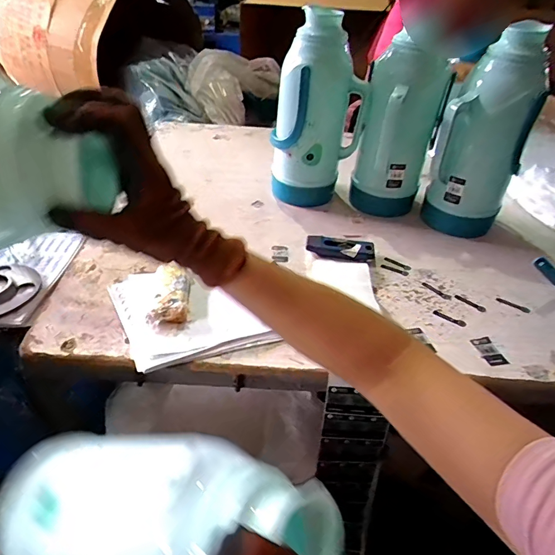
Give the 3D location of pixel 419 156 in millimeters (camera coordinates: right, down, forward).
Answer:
(364, -311, 1084)

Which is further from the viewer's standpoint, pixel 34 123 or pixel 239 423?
pixel 239 423

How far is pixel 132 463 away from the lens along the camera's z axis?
387 mm

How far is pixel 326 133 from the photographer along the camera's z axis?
3.012 ft

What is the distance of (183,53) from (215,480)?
1.88 metres

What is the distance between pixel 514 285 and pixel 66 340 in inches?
31.24

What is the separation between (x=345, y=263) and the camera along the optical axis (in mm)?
801

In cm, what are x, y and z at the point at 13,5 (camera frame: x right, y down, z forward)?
(-98.6, -101.5, 149.7)

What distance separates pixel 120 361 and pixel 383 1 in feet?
7.00

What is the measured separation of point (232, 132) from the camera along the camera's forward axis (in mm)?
1370

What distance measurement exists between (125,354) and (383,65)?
77.0 centimetres

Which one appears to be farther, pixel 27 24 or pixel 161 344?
pixel 27 24

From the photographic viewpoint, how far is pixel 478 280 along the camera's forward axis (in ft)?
2.63

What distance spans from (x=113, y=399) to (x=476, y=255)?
75.1 centimetres

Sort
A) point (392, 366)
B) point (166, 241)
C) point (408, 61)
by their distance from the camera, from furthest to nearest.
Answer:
point (408, 61), point (392, 366), point (166, 241)

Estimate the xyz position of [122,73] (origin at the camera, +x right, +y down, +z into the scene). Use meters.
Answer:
(-0.583, -0.766, 1.529)

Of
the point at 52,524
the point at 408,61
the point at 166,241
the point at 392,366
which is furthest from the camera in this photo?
the point at 408,61

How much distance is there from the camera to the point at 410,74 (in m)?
0.85

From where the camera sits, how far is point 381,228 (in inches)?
37.11

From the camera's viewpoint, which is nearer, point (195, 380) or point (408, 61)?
point (195, 380)

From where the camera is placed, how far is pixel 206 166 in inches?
43.68

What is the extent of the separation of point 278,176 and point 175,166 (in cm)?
28.2

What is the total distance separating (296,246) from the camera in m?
0.86
